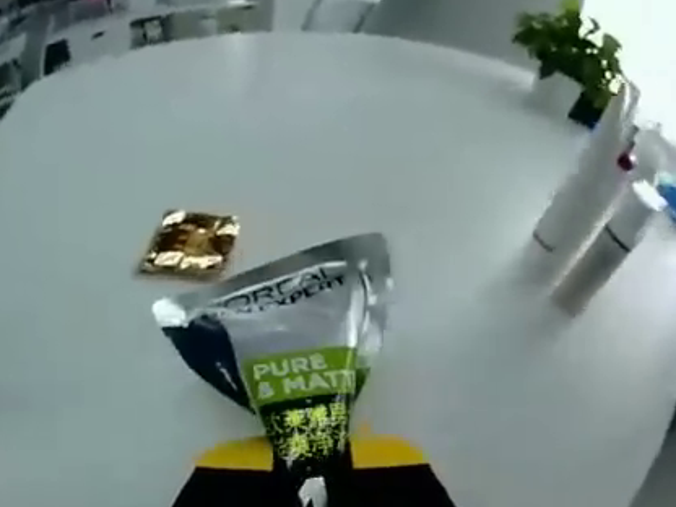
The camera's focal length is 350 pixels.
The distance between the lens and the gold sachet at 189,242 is 0.233 meters.
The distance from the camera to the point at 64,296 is 0.183 meters.
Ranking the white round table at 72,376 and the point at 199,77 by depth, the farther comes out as the point at 199,77.
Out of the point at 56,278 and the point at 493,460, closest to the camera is the point at 493,460.
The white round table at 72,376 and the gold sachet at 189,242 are 0.125 meters apart.
